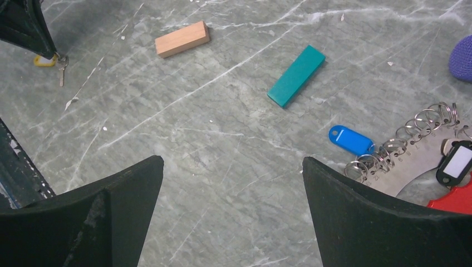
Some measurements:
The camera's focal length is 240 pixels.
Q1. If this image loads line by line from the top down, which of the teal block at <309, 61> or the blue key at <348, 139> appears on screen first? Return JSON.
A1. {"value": "the teal block"}

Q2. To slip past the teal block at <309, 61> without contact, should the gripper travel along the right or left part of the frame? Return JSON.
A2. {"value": "left"}

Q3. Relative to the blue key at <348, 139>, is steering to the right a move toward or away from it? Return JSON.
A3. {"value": "toward"}

